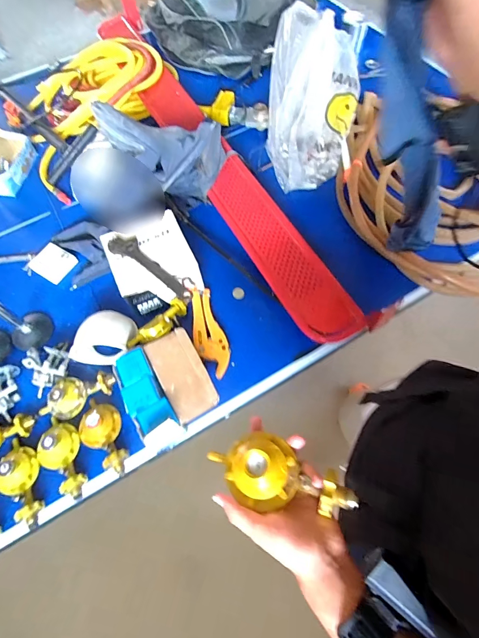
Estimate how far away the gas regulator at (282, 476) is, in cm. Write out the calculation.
Opposite edges: (207, 456), (358, 506)
Actual span ≈ 17.9 cm
Apparent span = √((358 − 207)² + (506 − 456)²) = 159 px
Focal length ≈ 340 px
Distance from the camera = focal length × actual span / apparent span = 340 × 17.9 / 159 = 38.3 cm
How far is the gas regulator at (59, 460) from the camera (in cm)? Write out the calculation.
Opposite edges: (53, 419), (67, 495)
Actual span ≈ 15.2 cm
Apparent span = √((67 − 53)² + (495 − 419)²) = 77 px
Distance from the camera = focal length × actual span / apparent span = 340 × 15.2 / 77 = 67.1 cm
